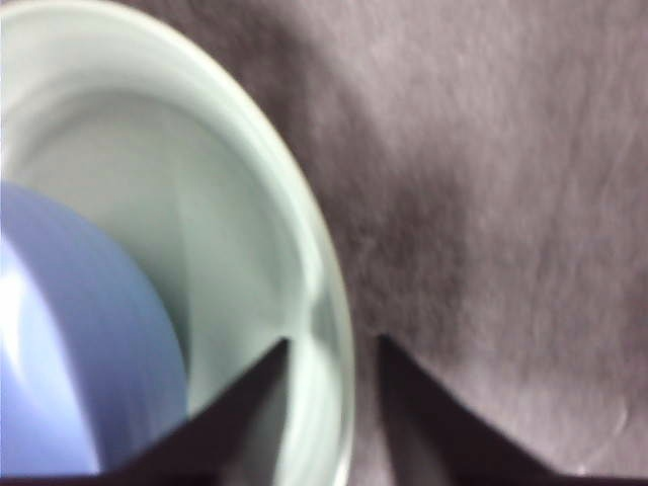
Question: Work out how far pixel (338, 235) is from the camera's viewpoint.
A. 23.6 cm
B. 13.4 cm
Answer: B. 13.4 cm

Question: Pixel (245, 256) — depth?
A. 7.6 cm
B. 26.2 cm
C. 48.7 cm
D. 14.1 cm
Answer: D. 14.1 cm

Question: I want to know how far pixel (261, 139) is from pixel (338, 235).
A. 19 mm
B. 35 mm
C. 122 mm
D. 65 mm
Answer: B. 35 mm

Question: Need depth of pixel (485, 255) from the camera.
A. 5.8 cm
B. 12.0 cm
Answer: B. 12.0 cm

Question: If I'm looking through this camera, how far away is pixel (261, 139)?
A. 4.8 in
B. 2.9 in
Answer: A. 4.8 in

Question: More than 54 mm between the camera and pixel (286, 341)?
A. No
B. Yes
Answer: B. Yes

